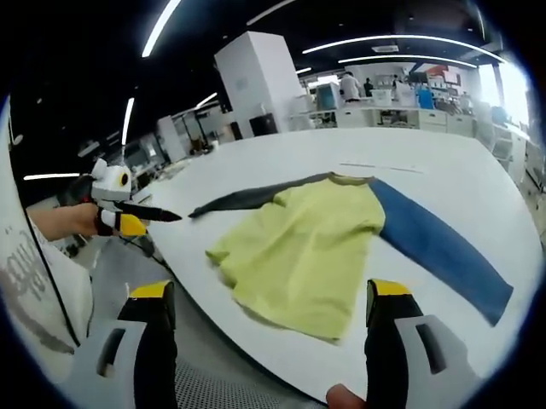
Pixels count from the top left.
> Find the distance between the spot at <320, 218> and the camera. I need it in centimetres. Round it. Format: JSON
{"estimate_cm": 35}
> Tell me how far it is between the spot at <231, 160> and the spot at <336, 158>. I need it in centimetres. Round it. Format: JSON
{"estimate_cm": 64}
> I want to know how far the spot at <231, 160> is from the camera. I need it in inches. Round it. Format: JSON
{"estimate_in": 41}
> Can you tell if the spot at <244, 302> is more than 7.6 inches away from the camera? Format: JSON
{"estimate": true}
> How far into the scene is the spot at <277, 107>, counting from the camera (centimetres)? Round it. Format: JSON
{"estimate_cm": 273}
